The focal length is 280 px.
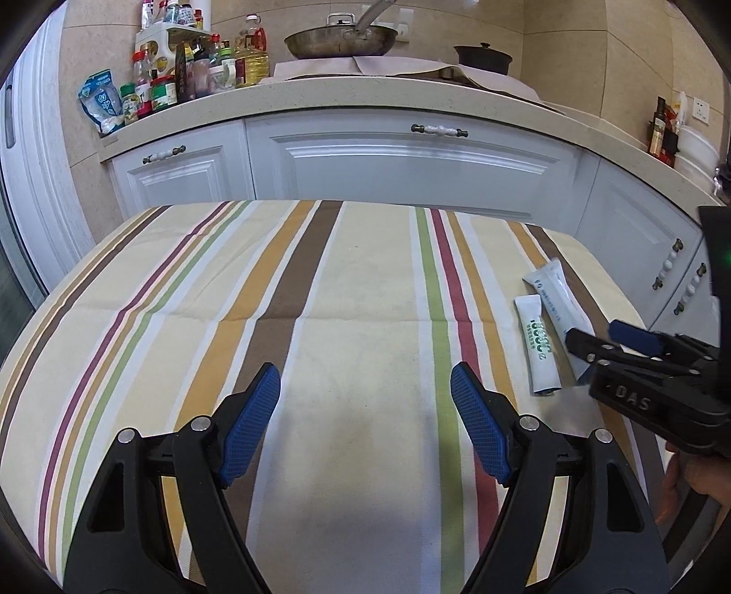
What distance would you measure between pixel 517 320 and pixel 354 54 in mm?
703

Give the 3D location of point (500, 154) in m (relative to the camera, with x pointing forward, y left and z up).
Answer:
(0.518, -0.296, 0.312)

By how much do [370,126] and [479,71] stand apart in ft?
1.34

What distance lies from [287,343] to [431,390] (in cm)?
10.0

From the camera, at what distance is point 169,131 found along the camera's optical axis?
406 mm

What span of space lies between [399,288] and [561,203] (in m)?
0.67

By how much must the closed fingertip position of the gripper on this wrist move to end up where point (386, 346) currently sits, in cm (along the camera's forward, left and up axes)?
(5.5, -1.3, 0.1)

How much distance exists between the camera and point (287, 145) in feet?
1.61

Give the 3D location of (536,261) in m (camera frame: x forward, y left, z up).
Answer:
(0.272, -0.189, 0.037)

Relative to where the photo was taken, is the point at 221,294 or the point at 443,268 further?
the point at 443,268

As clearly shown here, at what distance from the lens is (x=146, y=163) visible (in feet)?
1.43

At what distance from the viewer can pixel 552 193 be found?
0.58 meters

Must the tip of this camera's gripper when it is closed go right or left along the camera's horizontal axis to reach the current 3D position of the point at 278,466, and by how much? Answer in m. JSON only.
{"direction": "left", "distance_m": 0.046}

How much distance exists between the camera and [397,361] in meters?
0.18

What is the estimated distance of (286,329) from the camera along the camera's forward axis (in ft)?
0.64

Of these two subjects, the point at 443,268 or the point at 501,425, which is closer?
the point at 501,425

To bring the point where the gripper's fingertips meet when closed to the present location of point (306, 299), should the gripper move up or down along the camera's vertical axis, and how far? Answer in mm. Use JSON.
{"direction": "up", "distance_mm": 31}

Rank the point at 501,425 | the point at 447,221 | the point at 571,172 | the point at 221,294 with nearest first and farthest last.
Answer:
the point at 501,425 < the point at 221,294 < the point at 447,221 < the point at 571,172

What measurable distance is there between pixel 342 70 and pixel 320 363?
0.63m

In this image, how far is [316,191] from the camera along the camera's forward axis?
0.56 m

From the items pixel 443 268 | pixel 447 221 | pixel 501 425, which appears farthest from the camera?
pixel 447 221

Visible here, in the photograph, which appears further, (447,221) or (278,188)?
(278,188)

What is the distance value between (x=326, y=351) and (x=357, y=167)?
0.46m

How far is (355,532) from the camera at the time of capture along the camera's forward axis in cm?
9.8

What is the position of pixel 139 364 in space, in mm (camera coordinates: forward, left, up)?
(159, 174, -53)

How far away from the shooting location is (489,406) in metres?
0.08

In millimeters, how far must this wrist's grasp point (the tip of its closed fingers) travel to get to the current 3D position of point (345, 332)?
65
